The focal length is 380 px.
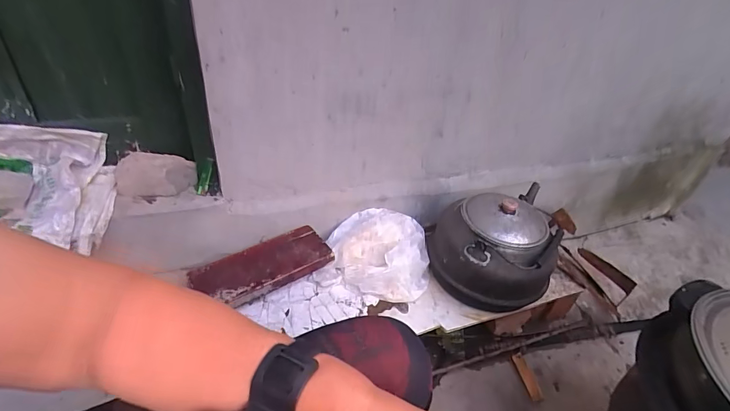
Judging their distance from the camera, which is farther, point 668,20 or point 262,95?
point 668,20

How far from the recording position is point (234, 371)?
25.8 cm

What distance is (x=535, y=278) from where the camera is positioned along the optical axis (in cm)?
73.7

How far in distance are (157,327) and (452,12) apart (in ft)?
2.407

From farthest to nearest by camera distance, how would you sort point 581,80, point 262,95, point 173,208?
point 581,80 → point 173,208 → point 262,95

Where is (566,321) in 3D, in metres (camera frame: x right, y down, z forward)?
(0.546, 0.313, 1.020)

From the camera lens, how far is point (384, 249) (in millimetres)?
847

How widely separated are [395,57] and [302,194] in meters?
0.350

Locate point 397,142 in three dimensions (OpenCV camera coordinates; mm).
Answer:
(75, -146, 873)

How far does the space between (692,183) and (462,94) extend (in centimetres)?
109.0

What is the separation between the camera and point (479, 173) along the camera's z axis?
101.7 cm

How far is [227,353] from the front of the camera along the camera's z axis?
0.263 meters

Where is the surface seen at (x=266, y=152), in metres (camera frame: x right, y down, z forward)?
(-0.203, -0.110, 0.778)

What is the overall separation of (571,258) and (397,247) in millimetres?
710

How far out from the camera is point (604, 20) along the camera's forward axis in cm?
84.8

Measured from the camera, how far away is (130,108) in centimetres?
74.8

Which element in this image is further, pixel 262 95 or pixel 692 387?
pixel 262 95

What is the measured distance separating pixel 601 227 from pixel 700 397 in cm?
100.4

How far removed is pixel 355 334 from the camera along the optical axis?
365 mm

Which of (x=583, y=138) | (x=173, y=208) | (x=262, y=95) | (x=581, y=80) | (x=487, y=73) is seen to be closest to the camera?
(x=262, y=95)

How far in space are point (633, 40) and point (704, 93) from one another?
36.3 centimetres

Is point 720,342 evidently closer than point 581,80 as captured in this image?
Yes

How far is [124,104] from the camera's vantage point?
0.741m
